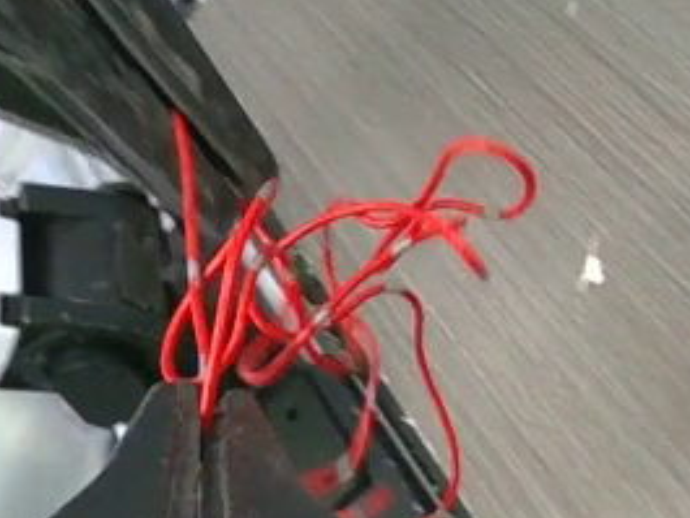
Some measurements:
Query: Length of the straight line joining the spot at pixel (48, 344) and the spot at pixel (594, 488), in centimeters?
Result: 21.4 cm.
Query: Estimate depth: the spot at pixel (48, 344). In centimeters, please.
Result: 43.0 cm.
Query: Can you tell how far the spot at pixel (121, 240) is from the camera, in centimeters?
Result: 46.0 cm.
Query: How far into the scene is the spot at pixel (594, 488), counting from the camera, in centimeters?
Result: 42.7 cm.
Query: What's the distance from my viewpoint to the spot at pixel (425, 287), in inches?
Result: 19.9 in.
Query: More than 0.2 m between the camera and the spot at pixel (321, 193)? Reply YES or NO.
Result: YES.
